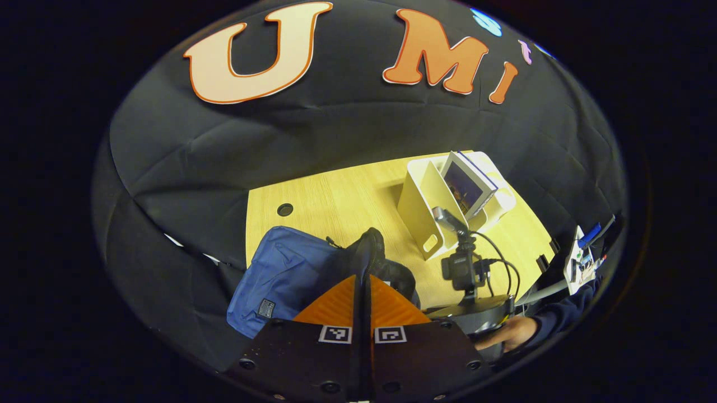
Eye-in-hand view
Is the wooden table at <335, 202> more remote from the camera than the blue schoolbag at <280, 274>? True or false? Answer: true
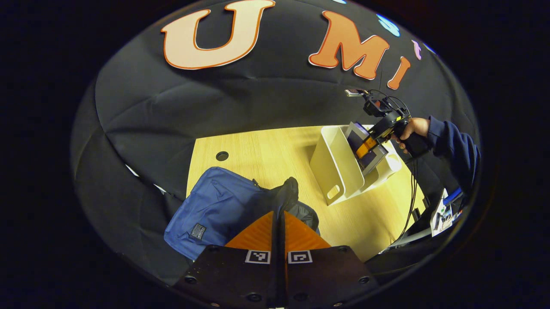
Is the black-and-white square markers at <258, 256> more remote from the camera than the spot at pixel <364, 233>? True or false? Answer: false
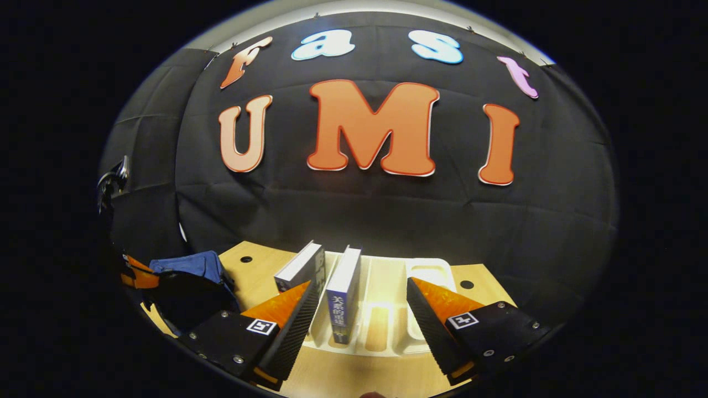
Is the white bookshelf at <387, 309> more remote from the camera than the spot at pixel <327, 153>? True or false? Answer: false
